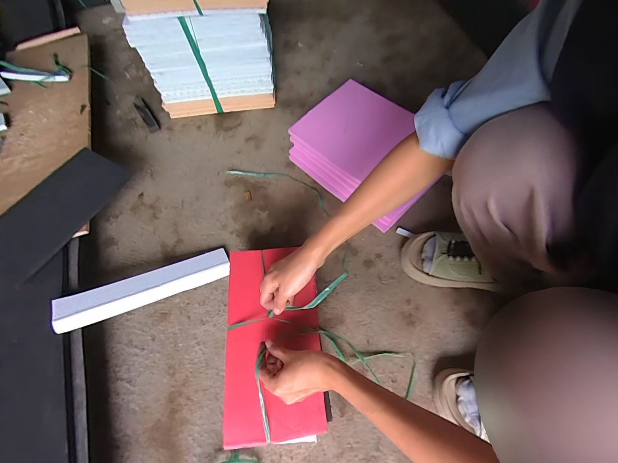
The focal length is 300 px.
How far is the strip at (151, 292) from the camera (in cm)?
54.2
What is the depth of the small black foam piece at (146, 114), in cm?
81.2
